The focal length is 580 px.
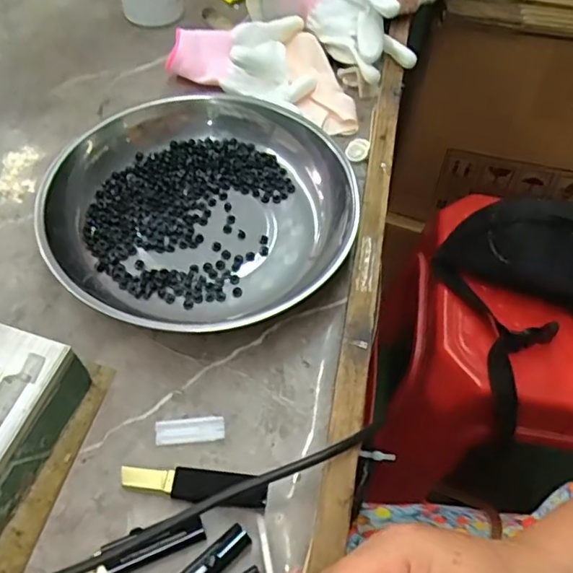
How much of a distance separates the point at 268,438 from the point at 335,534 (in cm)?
7.5

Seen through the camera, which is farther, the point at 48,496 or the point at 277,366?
the point at 277,366

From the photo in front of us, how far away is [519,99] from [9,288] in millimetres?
608

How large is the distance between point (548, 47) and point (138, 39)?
0.433 metres

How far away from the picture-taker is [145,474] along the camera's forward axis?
0.329 metres

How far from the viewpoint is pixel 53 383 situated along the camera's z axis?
12.84 inches

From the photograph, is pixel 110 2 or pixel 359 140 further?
pixel 110 2

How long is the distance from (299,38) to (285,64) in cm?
3.3

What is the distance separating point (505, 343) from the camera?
23.38 inches

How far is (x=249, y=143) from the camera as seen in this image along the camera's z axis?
490 millimetres

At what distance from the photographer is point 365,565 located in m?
0.231

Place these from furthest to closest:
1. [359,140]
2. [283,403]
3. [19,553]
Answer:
[359,140]
[283,403]
[19,553]

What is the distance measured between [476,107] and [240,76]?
1.133 ft

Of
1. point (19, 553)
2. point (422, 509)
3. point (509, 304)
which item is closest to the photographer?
point (19, 553)

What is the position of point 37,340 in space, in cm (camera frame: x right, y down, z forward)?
(-14.4, 3.1, 33.2)

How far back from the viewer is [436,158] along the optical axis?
2.638 feet

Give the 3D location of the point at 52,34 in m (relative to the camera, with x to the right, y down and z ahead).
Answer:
(-0.243, -0.261, 0.597)

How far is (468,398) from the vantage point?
590 mm

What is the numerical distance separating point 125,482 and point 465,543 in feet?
0.614

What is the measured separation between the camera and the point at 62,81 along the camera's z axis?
55.3cm

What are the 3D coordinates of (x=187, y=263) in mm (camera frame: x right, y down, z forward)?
(-73, -17, 424)

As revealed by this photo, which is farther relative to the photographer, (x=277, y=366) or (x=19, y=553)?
(x=277, y=366)

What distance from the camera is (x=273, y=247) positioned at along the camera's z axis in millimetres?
440
